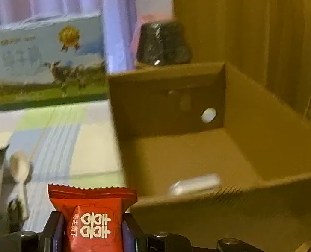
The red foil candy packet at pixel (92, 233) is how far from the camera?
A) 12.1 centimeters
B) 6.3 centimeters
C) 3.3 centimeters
A)
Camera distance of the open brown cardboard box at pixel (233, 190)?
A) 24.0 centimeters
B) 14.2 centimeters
A)
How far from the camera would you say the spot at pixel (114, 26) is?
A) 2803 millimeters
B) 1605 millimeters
B)
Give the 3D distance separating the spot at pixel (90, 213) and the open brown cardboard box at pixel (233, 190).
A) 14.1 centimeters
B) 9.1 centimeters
A)
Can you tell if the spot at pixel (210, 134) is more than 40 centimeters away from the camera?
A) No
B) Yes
B)
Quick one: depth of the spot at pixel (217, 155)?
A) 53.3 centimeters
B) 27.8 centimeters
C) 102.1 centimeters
A)
